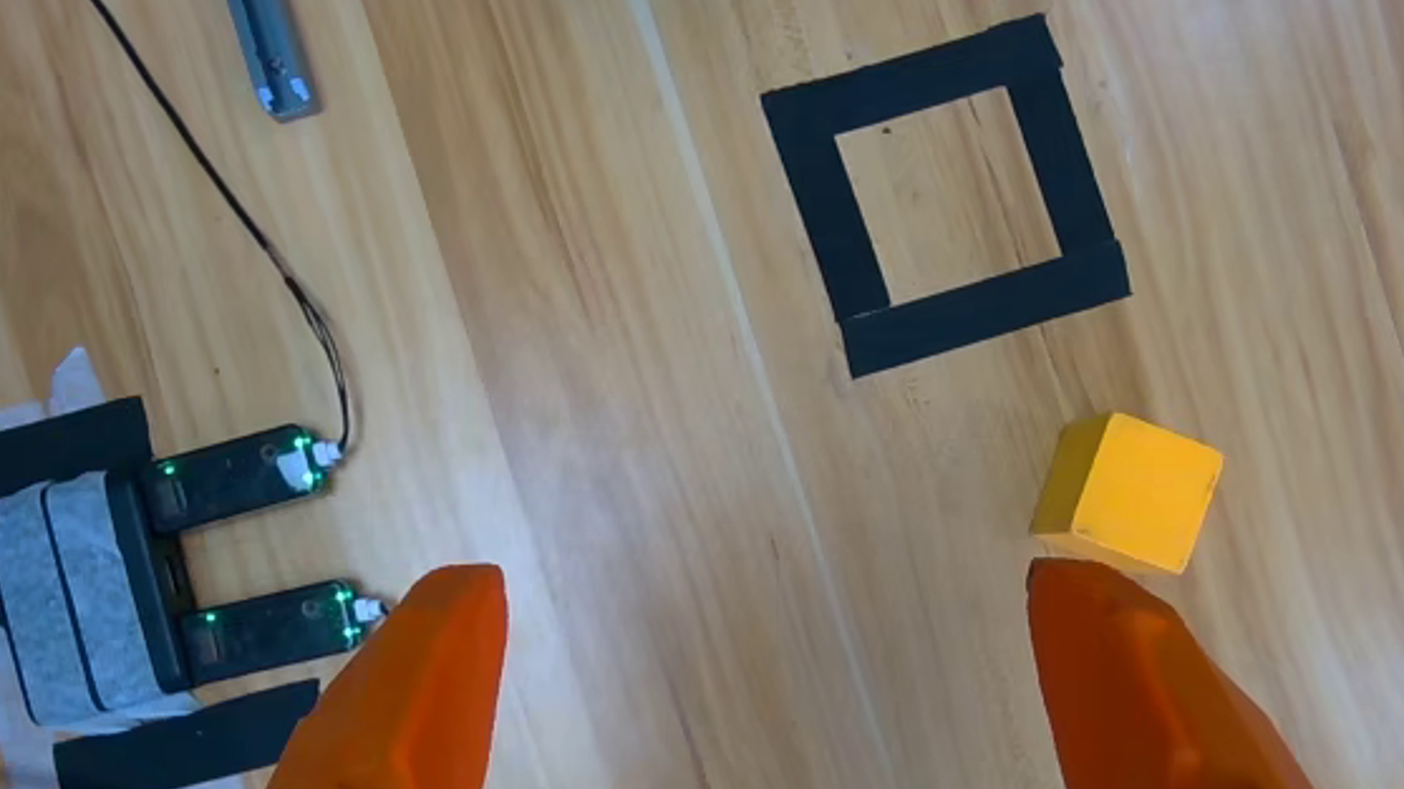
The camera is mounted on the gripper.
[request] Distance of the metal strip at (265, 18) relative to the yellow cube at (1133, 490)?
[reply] 31.2 centimetres
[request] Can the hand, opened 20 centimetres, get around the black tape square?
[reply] yes
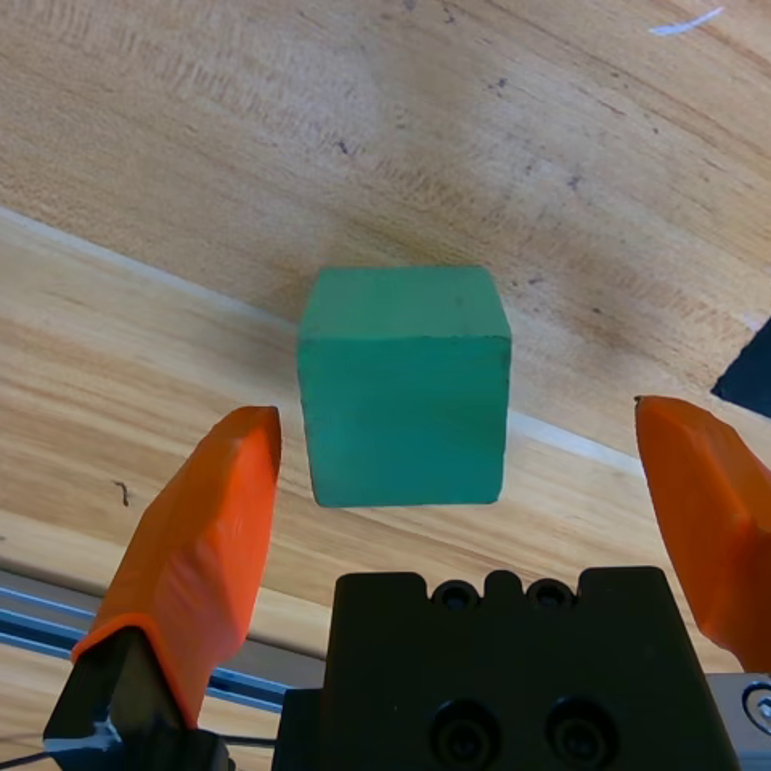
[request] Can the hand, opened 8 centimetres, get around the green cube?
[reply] yes
